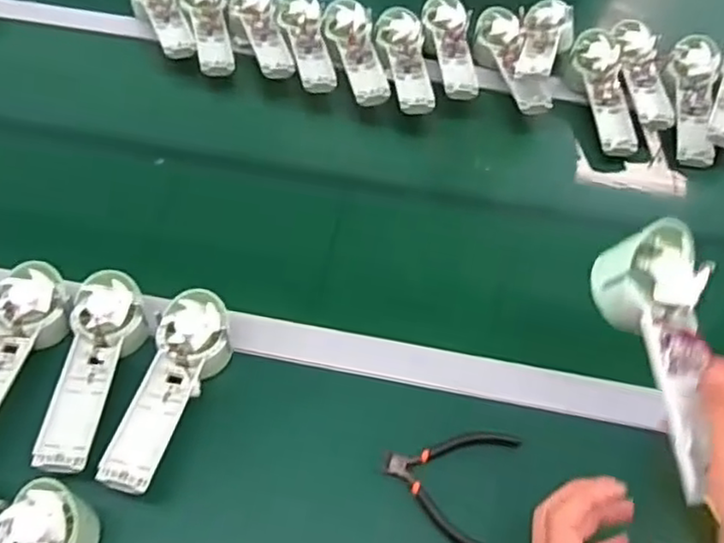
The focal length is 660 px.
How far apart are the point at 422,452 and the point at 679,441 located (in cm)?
20.8

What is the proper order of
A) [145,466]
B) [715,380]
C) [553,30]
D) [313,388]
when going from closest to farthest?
1. [715,380]
2. [145,466]
3. [313,388]
4. [553,30]

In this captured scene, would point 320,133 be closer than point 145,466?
No

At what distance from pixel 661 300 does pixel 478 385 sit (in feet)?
0.51

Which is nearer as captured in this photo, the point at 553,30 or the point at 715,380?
the point at 715,380

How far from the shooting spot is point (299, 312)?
1.03 meters

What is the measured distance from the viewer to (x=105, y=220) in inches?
33.23

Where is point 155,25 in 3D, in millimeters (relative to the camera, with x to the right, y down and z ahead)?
(-271, -322, 867)

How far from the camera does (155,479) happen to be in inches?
20.62

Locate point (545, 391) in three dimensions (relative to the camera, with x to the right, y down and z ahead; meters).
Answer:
(0.139, 0.091, 0.503)

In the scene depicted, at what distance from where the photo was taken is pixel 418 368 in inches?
21.88

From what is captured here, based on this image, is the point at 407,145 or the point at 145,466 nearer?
the point at 145,466

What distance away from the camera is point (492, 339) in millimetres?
1032

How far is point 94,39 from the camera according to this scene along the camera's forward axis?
33.37 inches

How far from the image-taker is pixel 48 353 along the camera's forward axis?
585 millimetres

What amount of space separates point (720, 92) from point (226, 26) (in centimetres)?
62.9

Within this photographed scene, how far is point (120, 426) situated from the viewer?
535 mm

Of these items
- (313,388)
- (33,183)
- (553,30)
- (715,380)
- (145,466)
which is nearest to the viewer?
(715,380)

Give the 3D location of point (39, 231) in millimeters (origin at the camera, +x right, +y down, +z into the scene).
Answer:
(-385, -48, 787)

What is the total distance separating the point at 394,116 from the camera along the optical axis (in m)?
0.84

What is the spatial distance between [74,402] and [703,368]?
19.05 inches

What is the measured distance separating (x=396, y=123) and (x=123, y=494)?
1.766 feet

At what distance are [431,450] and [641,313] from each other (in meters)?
0.21
